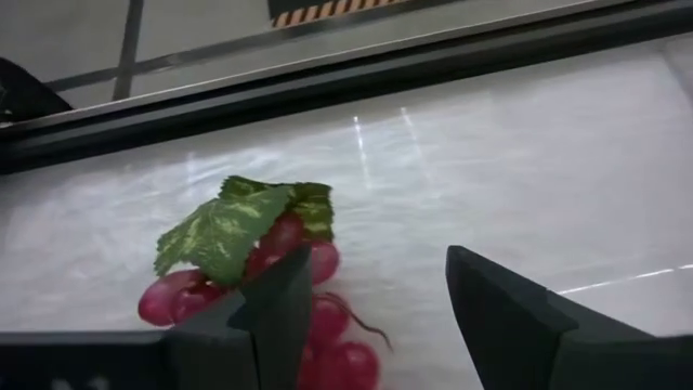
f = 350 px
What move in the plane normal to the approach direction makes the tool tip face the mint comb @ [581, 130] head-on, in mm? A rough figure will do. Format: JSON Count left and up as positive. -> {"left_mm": null, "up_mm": null}
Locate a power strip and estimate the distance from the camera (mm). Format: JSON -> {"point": null, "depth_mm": null}
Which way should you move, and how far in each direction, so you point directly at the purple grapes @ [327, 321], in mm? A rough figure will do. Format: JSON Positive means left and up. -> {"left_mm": 17, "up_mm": -23}
